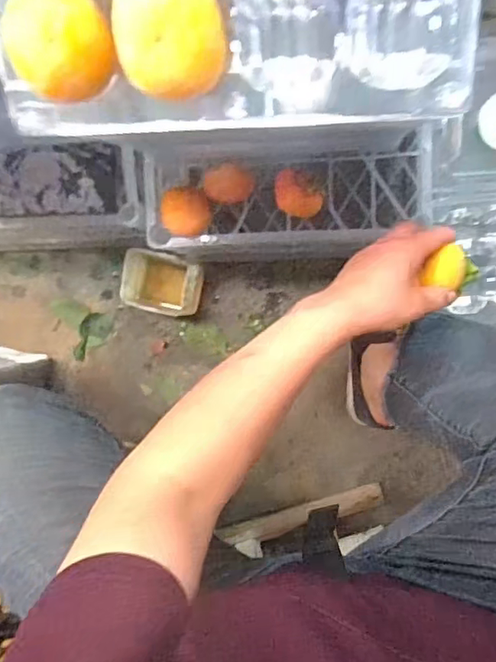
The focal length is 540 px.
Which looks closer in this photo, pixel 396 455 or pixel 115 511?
pixel 115 511

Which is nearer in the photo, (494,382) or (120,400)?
(494,382)

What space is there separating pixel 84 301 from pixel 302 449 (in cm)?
38.8

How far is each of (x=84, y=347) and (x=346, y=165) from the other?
1.518 ft

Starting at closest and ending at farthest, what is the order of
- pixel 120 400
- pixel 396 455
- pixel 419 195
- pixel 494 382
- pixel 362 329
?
pixel 362 329
pixel 494 382
pixel 419 195
pixel 396 455
pixel 120 400

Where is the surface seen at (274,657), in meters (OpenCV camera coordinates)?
(0.013, 0.164, 0.247)

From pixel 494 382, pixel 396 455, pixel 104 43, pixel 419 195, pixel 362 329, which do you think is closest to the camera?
pixel 104 43

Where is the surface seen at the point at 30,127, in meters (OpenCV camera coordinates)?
(-0.123, -0.113, 0.343)

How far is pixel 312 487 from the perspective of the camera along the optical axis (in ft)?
2.593

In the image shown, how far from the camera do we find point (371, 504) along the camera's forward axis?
733 mm

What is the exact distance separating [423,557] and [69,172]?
21.69 inches

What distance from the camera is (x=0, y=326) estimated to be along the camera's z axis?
2.870ft

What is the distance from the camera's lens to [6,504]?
435mm

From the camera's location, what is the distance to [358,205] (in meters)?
0.613

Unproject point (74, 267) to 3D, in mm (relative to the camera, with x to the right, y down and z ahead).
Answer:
(-256, -85, 859)

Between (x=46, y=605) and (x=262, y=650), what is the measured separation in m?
0.118

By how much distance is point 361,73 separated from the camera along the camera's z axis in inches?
12.21

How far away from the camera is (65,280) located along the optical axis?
2.776 ft

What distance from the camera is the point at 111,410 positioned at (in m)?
0.848

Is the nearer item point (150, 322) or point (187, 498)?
point (187, 498)

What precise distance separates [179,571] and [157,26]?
0.301 meters

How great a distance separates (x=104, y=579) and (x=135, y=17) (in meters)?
0.288

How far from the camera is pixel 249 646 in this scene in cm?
25.0
